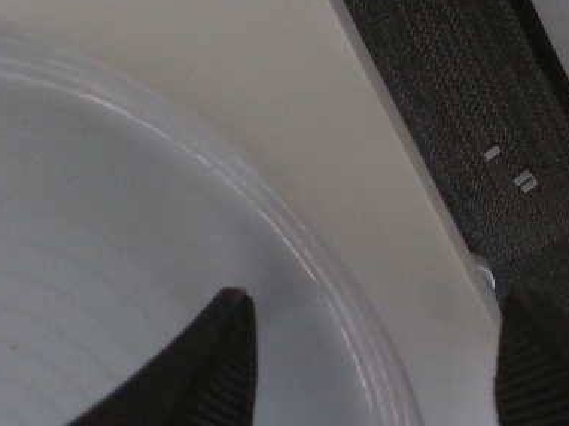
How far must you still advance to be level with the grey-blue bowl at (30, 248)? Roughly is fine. I'd say 0.03 m.
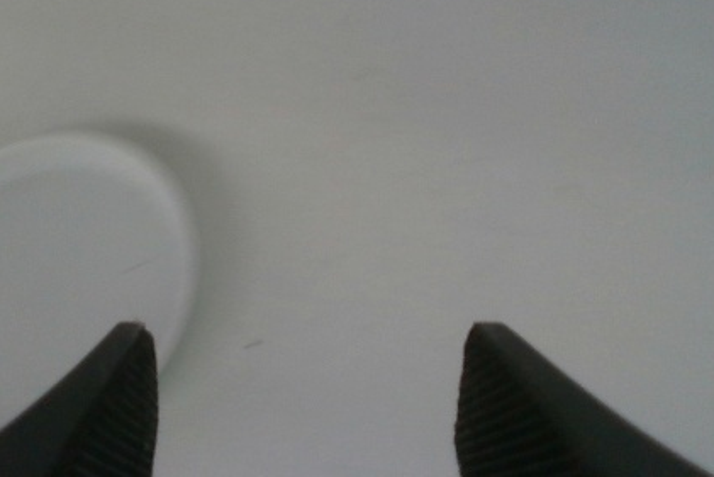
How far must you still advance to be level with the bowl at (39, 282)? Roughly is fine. I'd say 0.31 m.
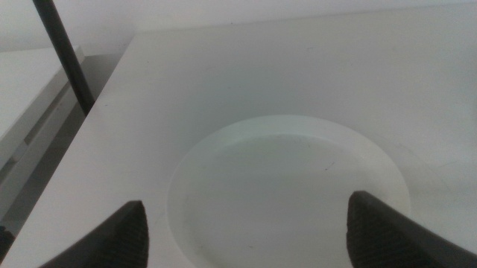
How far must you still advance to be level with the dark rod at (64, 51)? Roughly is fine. I'd say 0.29 m.
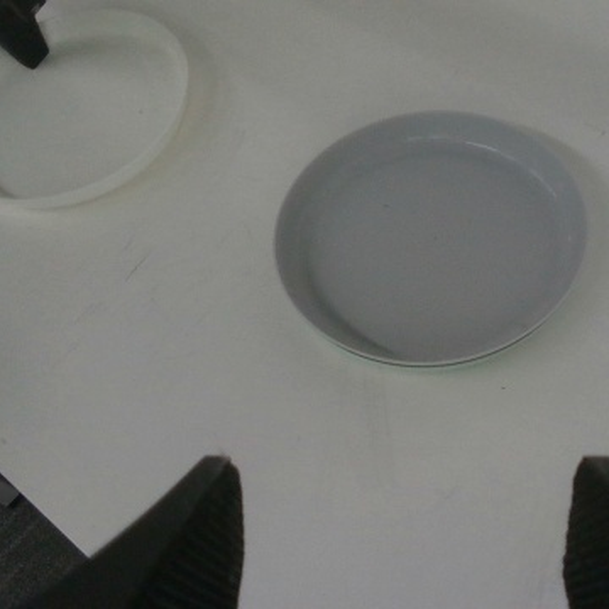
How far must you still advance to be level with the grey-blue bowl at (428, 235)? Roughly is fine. I'd say 0.35 m.
